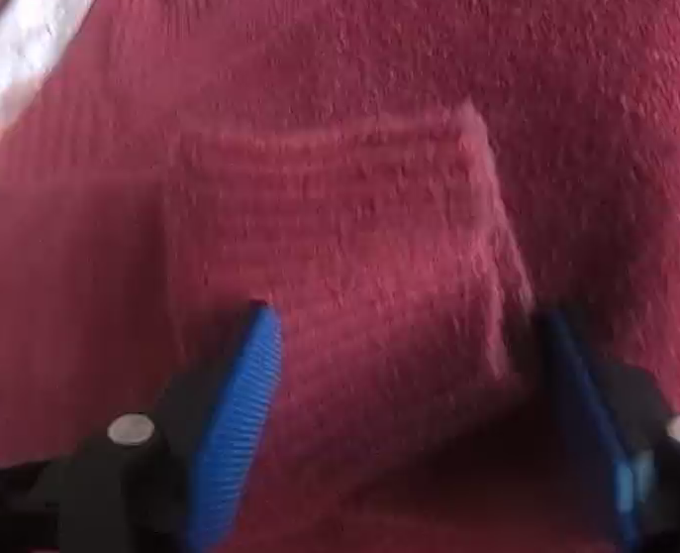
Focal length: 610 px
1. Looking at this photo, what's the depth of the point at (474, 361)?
4.9 inches or so.
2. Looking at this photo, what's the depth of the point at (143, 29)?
10.9 inches or so.
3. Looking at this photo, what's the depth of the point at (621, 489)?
2.8 inches or so.
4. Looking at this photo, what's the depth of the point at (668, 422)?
3.1 inches or so.
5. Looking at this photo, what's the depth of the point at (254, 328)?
4.6 inches or so.
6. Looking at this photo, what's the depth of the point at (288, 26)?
8.2 inches or so.
